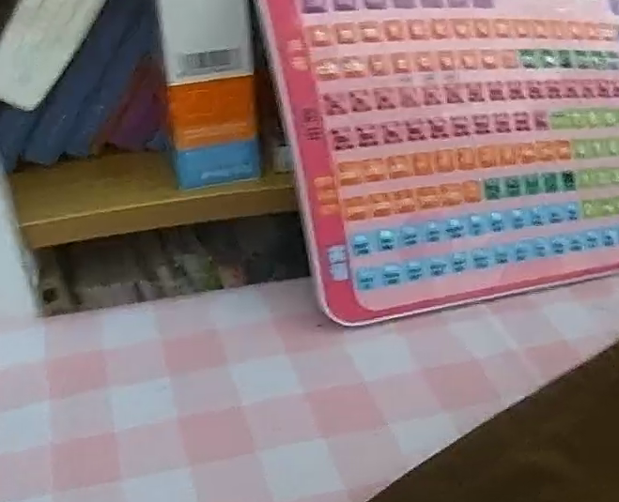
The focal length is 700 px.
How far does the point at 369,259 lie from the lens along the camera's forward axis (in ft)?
1.020

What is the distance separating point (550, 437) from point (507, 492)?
35 mm

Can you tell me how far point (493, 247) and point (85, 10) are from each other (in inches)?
8.16

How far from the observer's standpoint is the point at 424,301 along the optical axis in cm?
32.1

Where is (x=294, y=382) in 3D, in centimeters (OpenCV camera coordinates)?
(-0.6, 5.4, 28.5)

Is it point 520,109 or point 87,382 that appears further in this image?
point 520,109

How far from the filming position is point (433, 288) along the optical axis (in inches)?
12.68

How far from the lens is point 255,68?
0.327m

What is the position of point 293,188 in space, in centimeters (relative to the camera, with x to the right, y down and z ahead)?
(-0.7, -3.1, 34.8)

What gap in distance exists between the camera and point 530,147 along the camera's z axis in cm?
33.6

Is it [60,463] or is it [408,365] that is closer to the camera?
[60,463]

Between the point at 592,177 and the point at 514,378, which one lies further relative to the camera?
the point at 592,177

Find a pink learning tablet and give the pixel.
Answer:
(512,91)

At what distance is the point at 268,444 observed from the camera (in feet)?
0.838

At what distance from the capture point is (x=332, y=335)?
1.020 feet

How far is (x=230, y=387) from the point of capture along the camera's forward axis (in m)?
0.282

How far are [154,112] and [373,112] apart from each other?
127 millimetres

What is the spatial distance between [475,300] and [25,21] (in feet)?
0.756
